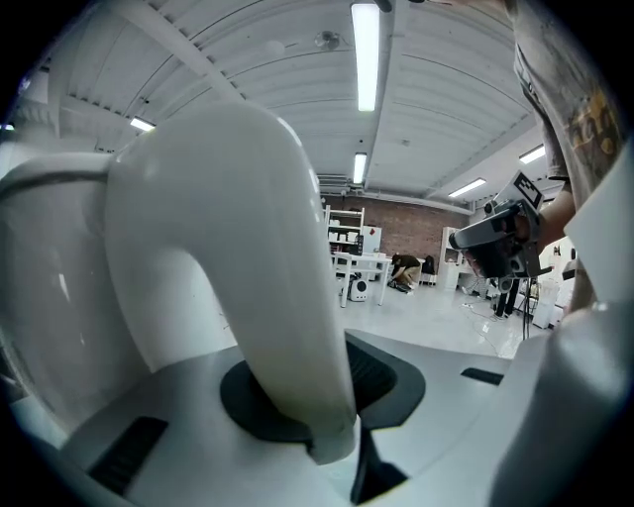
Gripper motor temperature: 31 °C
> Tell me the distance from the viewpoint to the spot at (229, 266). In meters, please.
0.05 meters
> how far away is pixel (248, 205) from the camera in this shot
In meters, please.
0.05 meters
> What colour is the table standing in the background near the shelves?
White
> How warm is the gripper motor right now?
The gripper motor is at 31 °C.
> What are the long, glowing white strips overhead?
Ceiling lights
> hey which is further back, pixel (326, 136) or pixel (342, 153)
Pixel (342, 153)
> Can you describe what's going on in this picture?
A wide-angle view shows a bright indoor workspace with a pale floor, a brick wall and shelves at the back. A big, glossy white curved object fills the left side up close, while someone on the right is holding a dark device. Further back, a person is bending down near a white table.
